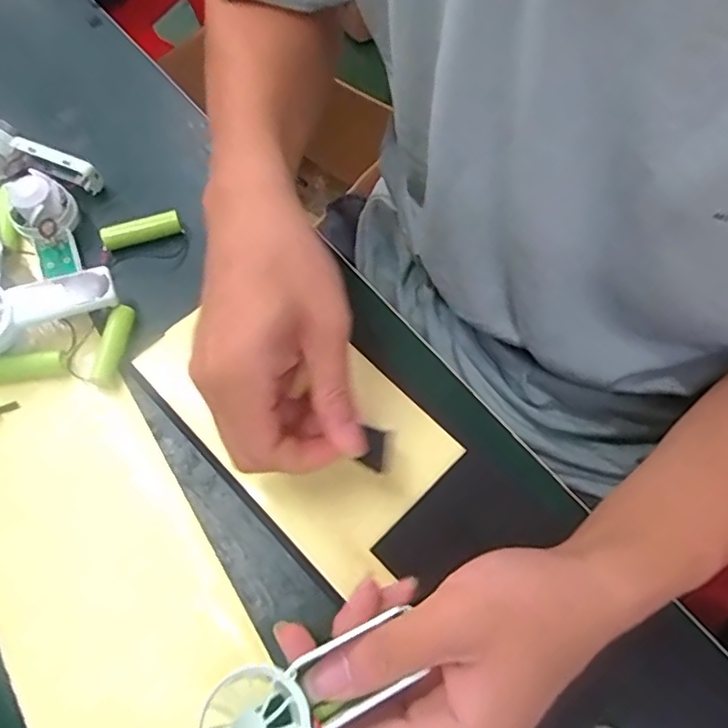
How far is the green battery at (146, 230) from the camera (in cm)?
38.4
